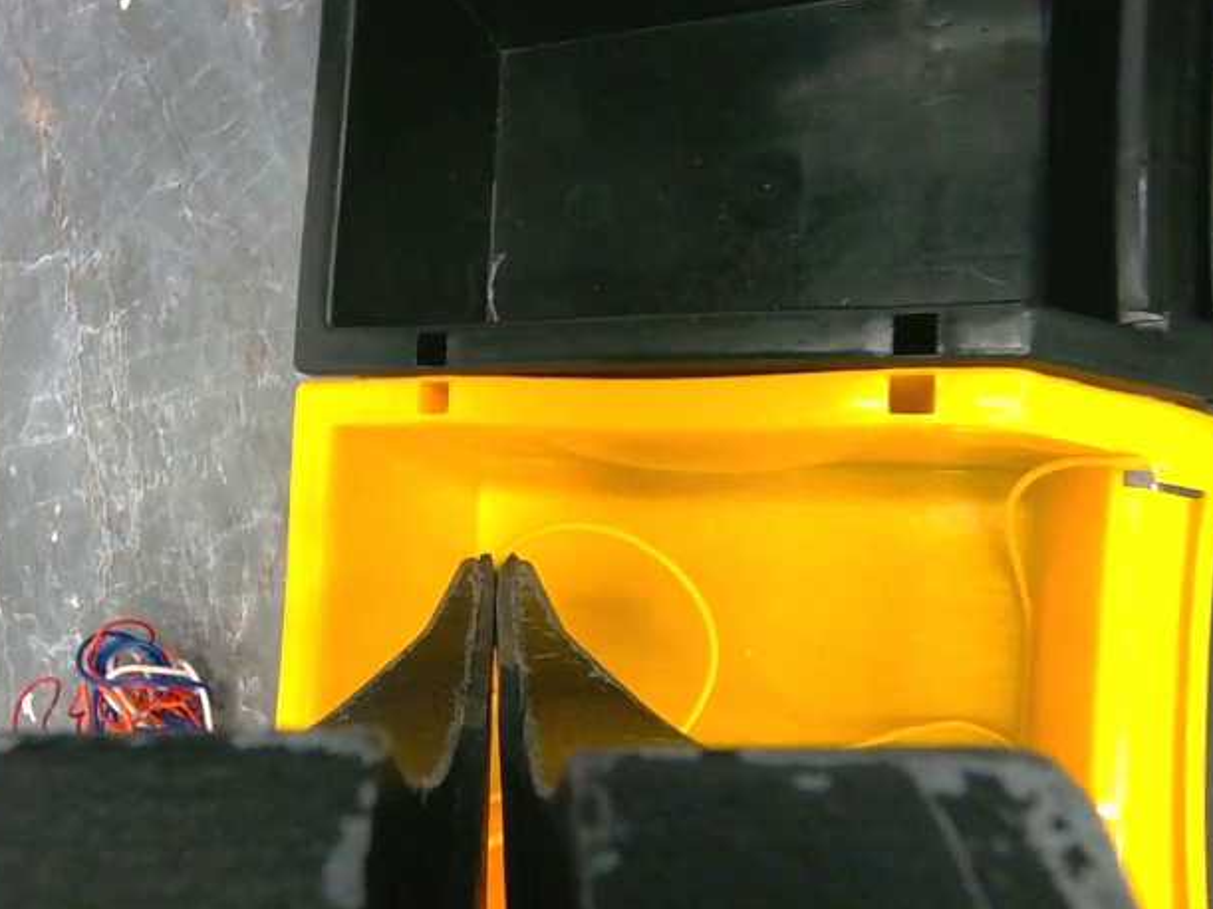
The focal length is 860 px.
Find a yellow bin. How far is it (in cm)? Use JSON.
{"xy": [320, 550], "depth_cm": 18.3}
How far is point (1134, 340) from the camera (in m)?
0.15
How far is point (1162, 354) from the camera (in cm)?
14.9
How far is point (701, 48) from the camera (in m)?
0.23
